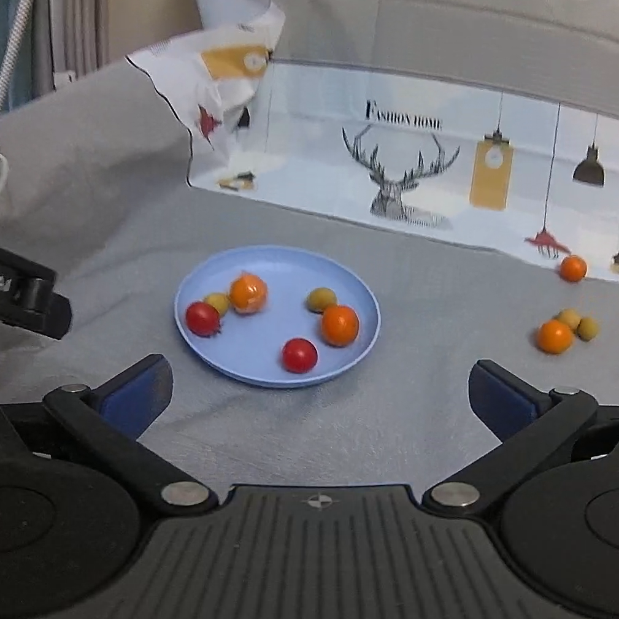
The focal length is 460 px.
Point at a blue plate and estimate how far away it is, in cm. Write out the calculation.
Location: (245, 351)
Opposite edges: (175, 317), (379, 317)
Size in pixels = 379 - 175 = 204 px
True size ≈ 19.5 cm
Distance from the camera = focal length * true size / size in pixels = 460 * 19.5 / 204 = 44.0 cm
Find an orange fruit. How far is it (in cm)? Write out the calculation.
Location: (341, 323)
Opposite edges: (339, 305), (339, 346)
Size in pixels = 346 - 305 = 41 px
True size ≈ 3.7 cm
Distance from the camera = focal length * true size / size in pixels = 460 * 3.7 / 41 = 41.5 cm
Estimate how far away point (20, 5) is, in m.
0.620
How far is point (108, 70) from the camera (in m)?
0.544
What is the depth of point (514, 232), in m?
0.647
